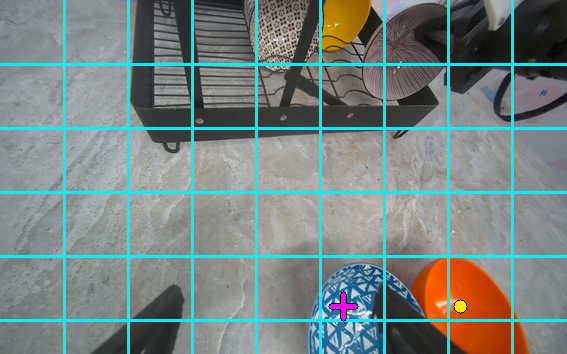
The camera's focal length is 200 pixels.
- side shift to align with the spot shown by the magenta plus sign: right: 2.7 inches
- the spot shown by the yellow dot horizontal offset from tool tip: right: 8.3 inches
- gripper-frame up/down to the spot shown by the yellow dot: down: 5.3 inches
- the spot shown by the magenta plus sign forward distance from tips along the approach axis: 2.7 inches
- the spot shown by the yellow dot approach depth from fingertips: 3.1 inches
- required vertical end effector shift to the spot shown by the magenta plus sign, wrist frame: down: 4.6 inches
